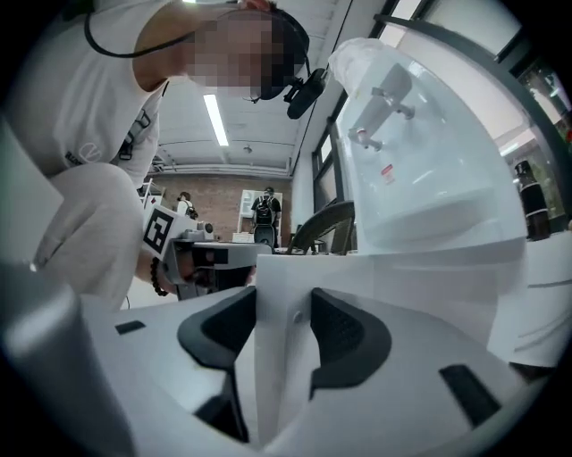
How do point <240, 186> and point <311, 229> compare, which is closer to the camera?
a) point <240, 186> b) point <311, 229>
b
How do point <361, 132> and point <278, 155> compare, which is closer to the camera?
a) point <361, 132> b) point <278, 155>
a
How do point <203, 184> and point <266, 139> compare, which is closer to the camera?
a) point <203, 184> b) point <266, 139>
b
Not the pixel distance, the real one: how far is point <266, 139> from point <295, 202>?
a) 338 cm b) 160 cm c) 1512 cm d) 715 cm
b
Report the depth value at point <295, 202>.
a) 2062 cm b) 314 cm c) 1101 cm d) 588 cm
b
